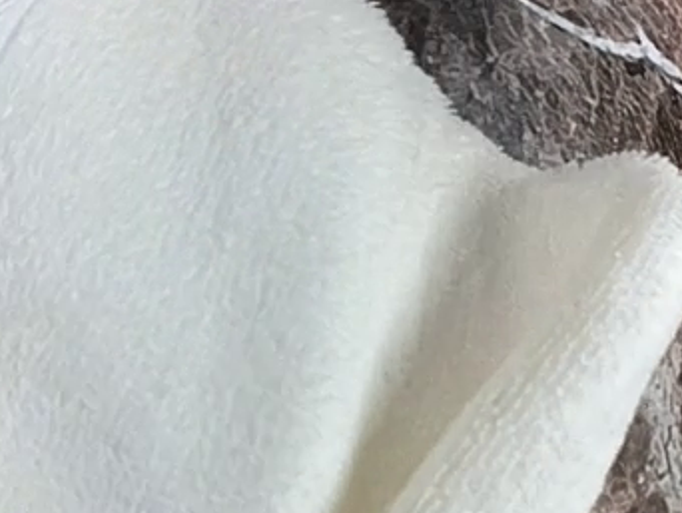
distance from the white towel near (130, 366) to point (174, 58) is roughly 4.5 cm
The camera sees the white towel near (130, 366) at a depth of 8.8 cm.
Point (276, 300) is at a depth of 9.8 cm.
